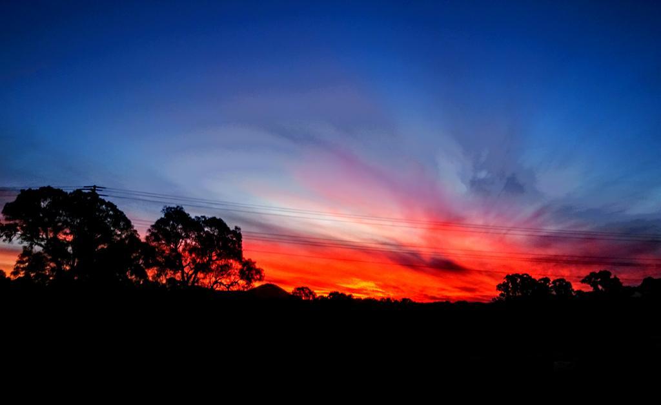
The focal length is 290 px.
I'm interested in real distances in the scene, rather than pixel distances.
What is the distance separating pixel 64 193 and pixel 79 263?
7287 millimetres

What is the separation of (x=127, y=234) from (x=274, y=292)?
56.8ft

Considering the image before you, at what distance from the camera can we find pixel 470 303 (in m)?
11.3

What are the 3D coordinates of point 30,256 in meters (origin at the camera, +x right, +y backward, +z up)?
(-29.09, -28.36, -5.19)

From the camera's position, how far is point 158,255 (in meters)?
33.5

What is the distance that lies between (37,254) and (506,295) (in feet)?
267

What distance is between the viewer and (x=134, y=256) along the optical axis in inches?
1260

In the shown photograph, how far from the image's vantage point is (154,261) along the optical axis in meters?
33.2

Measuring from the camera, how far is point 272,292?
33719mm

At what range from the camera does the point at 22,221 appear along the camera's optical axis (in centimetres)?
2822

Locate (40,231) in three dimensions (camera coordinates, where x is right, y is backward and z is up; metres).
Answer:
(-28.36, -28.70, -2.85)

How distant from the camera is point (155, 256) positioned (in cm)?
3331

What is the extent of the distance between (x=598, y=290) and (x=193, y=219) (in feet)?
118

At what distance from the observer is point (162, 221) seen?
112ft

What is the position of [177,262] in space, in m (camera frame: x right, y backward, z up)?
(-17.82, -34.06, -6.98)

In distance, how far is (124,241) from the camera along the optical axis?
31656 millimetres
